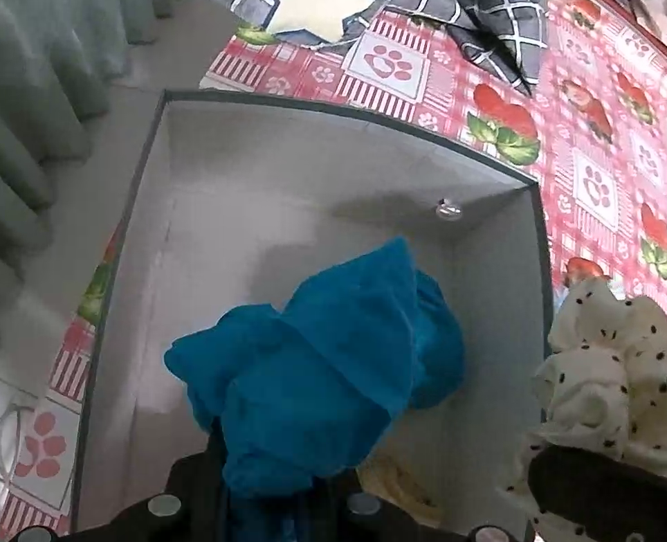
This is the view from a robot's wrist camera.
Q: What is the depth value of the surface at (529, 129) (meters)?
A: roughly 0.372 meters
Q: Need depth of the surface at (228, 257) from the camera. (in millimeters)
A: roughly 254 millimeters
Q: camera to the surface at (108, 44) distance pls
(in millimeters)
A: roughly 758 millimeters
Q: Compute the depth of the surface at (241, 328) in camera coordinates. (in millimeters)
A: roughly 102 millimeters
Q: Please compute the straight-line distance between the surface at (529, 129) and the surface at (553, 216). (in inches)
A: roughly 3.6 inches
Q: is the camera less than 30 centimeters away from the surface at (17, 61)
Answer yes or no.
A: no
